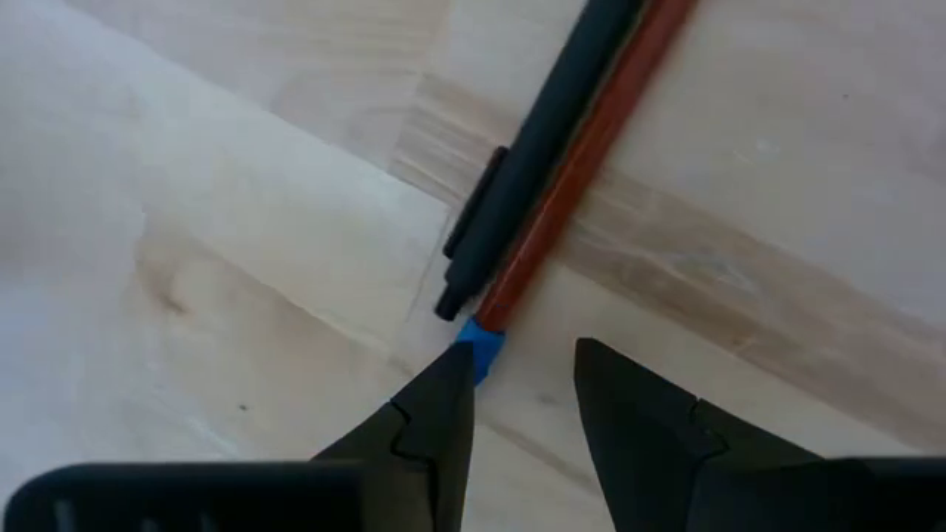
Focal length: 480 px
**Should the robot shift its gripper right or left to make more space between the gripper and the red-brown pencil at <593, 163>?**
left

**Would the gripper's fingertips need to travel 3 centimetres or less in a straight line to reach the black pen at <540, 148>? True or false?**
false

